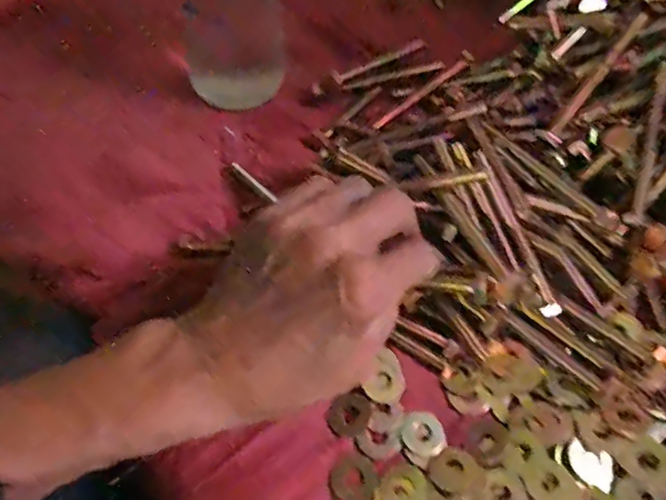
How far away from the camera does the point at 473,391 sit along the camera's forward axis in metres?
0.316

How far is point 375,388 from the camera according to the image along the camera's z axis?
1.013 feet

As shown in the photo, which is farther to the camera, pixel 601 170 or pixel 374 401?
pixel 601 170

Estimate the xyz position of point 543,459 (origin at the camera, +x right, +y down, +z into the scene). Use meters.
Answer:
(0.111, 0.111, 0.287)

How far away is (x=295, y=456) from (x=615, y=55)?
0.326 metres

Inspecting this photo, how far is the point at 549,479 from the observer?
0.281 metres

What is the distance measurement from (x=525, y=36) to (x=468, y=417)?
12.36 inches

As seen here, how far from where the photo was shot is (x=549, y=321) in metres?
0.320

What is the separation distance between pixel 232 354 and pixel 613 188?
0.276 metres

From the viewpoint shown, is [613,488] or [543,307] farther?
[543,307]

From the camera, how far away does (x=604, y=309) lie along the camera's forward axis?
1.083 ft

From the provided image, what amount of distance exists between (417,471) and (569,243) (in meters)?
0.167

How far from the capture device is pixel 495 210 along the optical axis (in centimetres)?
32.1

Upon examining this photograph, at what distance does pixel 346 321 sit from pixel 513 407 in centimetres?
14.6

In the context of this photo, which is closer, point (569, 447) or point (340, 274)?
point (340, 274)

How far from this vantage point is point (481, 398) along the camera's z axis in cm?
31.4

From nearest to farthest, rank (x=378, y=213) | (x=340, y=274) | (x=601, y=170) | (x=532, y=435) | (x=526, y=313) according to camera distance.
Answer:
(x=340, y=274) → (x=378, y=213) → (x=532, y=435) → (x=526, y=313) → (x=601, y=170)

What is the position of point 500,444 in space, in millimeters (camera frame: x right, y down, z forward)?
(91, 105, 293)

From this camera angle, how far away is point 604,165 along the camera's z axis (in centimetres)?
35.9

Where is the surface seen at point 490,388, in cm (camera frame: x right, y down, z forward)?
(9.2, 8.1, 31.8)

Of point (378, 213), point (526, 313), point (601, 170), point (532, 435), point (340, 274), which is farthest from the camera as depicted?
point (601, 170)

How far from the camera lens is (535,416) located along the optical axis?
0.996ft

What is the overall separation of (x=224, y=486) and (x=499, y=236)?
208 mm
